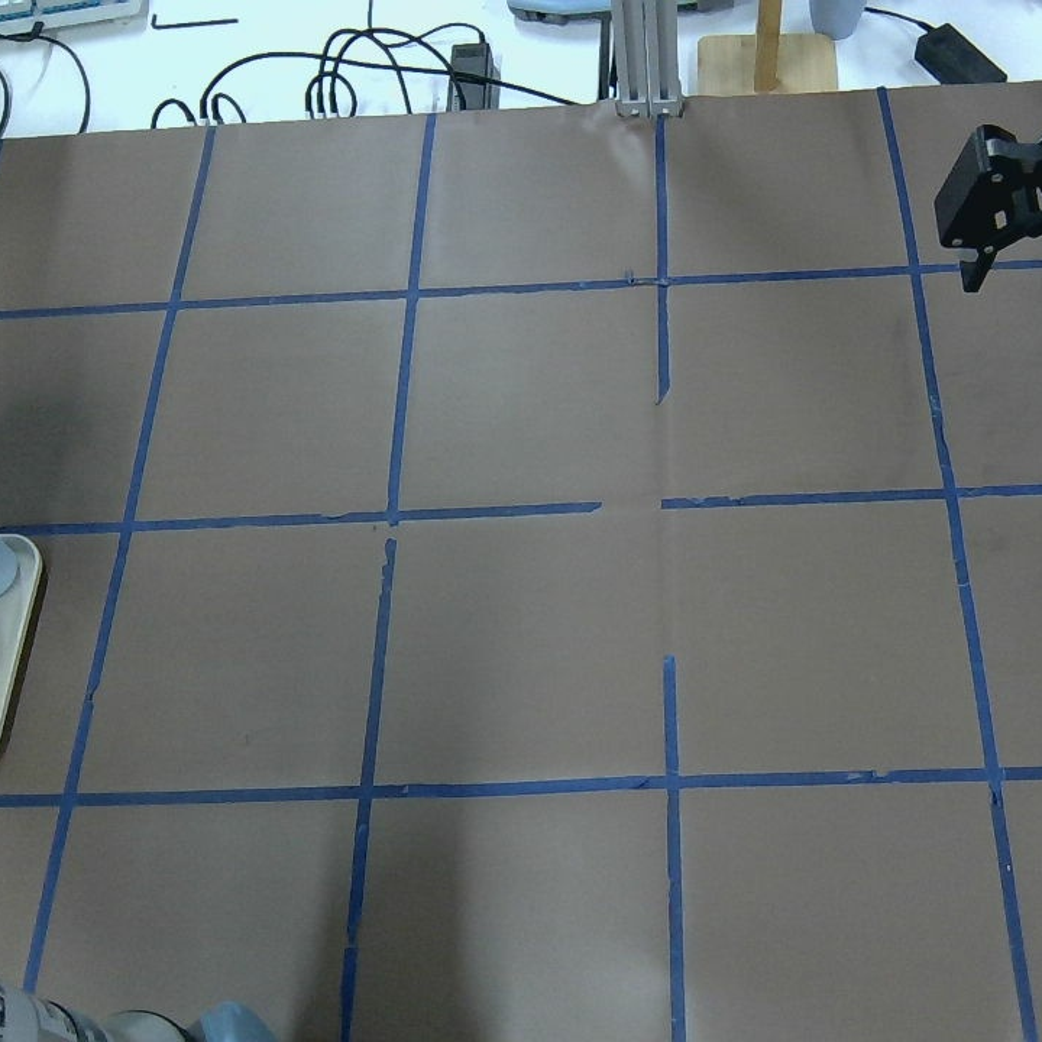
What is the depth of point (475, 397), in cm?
94.0
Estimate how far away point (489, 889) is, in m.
0.76
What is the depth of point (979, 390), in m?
0.91
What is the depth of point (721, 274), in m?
0.98
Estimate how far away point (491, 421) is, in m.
0.93
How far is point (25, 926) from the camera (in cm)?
76.8
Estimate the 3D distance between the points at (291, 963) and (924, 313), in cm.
76.5
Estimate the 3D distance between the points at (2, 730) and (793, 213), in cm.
84.5
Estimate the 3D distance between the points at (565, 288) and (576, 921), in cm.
57.4
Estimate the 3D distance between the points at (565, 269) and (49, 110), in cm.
73.4
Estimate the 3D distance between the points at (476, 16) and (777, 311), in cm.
62.1
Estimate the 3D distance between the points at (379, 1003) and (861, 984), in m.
0.35
